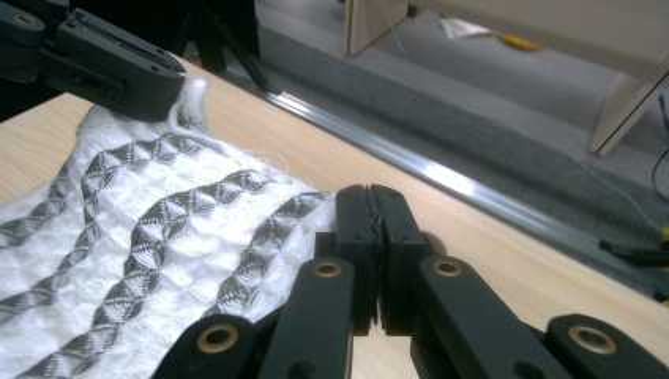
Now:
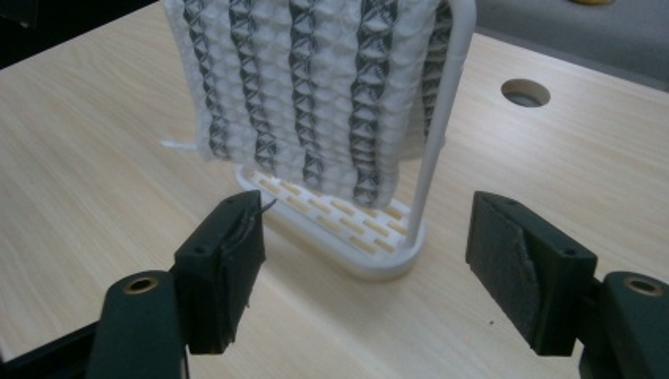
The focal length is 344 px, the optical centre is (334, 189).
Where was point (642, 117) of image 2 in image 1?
[529, 286]
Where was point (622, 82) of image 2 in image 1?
[516, 235]
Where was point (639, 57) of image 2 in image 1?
[566, 106]
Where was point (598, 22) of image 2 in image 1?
[532, 69]
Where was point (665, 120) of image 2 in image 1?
[548, 290]
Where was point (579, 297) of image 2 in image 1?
on the gripper
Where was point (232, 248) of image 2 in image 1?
on the gripper
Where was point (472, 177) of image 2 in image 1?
out of view
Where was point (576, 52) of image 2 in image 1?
[513, 99]
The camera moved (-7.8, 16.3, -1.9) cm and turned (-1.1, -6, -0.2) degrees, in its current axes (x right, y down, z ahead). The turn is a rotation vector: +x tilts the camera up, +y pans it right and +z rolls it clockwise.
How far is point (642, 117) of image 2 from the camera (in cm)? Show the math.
Same point in image 1: (529, 286)
Lens distortion: small
With the camera's turn undone = (529, 286) rotated by (1.1, 6, 0.2) degrees = (578, 286)
Parallax in y = 286 - 117 = 169 px
Pixels from centre = 286 - 189 = 97 px
Depth = (focal length · move down - pixels from centre · move ahead) / parallax = (344 · 16.3 - 97 · (-1.9)) / 169 = (5607.2 - (-184.3)) / 169 = 5791.5 / 169 = 34.3 cm
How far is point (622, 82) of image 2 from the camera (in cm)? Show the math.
Same point in image 1: (516, 235)
Lens distortion: small
With the camera's turn undone = (516, 235) rotated by (1.1, 6, 0.2) degrees = (564, 232)
Parallax in y = 232 - 82 = 150 px
Pixels from centre = 232 - 189 = 43 px
Depth = (focal length · move down - pixels from centre · move ahead) / parallax = (344 · 16.3 - 43 · (-1.9)) / 150 = (5607.2 - (-81.7)) / 150 = 5688.9 / 150 = 37.9 cm
